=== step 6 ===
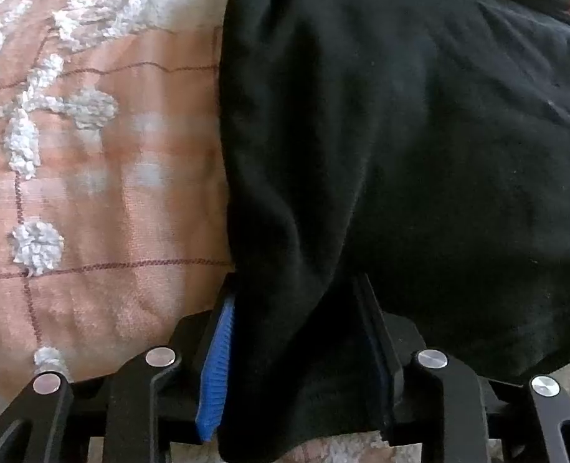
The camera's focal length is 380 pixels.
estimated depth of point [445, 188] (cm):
12.9
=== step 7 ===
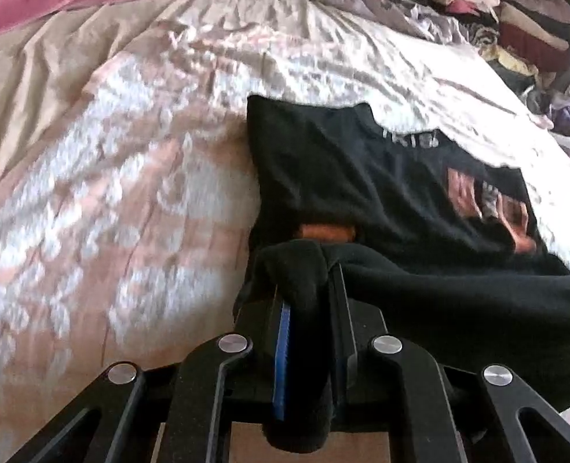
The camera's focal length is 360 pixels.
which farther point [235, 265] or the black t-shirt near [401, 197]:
black t-shirt near [401, 197]
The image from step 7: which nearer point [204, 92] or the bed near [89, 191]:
bed near [89, 191]
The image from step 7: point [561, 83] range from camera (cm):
139.2
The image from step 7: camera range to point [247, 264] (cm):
27.3
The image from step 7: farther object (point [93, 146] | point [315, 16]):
point [315, 16]
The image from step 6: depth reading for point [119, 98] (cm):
12.5
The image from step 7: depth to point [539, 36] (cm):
131.0
